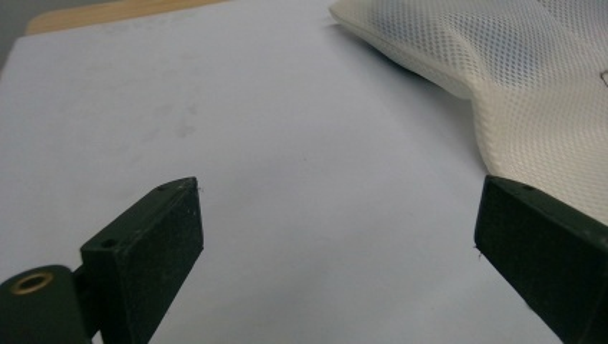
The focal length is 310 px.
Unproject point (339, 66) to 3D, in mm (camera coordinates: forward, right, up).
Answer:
(245, 27, 83)

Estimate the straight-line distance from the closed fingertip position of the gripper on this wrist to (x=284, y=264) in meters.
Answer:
0.054

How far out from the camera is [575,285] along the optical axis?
6.4cm

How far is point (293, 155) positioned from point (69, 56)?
0.220 m

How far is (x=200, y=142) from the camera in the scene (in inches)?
7.76

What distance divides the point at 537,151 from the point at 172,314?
0.218 m

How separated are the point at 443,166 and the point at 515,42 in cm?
11.2

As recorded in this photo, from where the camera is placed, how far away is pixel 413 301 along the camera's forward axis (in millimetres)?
138

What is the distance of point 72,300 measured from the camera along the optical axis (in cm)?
5.3

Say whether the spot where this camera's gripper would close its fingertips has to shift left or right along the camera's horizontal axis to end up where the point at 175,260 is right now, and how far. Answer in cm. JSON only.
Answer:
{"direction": "left", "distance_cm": 4.2}

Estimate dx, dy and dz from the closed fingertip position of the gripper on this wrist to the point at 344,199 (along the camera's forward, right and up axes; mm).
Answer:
(57, 13, -8)

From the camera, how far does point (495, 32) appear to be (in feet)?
0.707

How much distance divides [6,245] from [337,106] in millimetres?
201

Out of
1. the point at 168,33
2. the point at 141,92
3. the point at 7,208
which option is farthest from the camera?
the point at 168,33

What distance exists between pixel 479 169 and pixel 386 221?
69 millimetres

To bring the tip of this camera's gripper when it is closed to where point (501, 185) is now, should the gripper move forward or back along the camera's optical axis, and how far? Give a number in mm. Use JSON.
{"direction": "back", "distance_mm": 31}

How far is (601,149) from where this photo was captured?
0.188 meters

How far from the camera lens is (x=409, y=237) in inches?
6.17

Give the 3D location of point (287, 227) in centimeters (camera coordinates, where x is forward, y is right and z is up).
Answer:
(16.0, -0.9, -2.8)

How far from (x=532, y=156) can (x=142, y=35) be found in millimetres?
316

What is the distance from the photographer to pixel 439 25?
20.2cm

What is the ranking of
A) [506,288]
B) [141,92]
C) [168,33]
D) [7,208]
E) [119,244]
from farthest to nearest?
[168,33]
[141,92]
[7,208]
[506,288]
[119,244]

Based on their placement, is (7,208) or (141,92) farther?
(141,92)

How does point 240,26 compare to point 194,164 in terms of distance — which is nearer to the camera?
point 194,164

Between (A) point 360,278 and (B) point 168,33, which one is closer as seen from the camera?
(A) point 360,278

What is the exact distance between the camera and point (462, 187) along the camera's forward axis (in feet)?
0.573

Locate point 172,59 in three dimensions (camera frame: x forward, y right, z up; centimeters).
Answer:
(25.3, -10.8, 9.2)
